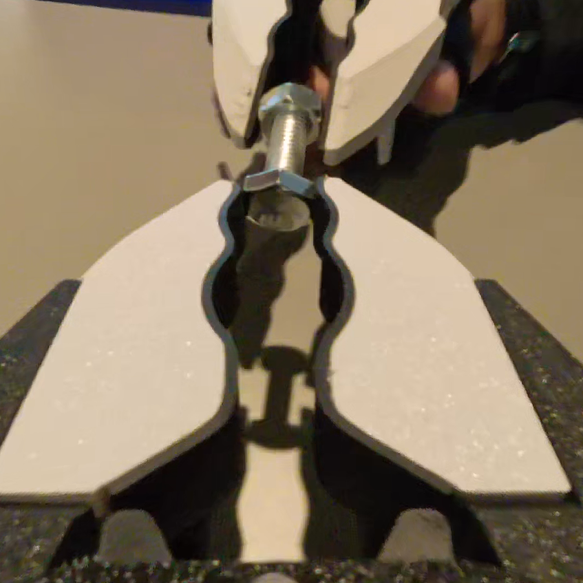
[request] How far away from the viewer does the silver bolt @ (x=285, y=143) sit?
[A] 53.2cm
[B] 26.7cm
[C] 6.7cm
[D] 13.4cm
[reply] D
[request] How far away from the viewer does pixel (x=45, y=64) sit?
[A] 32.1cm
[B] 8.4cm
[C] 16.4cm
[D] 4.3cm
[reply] A
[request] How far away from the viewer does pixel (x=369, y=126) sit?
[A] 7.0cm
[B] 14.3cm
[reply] B
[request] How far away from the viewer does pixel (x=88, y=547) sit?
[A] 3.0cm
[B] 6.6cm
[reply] B
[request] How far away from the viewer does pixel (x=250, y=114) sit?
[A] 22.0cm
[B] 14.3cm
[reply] B
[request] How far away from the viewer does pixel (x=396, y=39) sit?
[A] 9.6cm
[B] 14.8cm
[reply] B
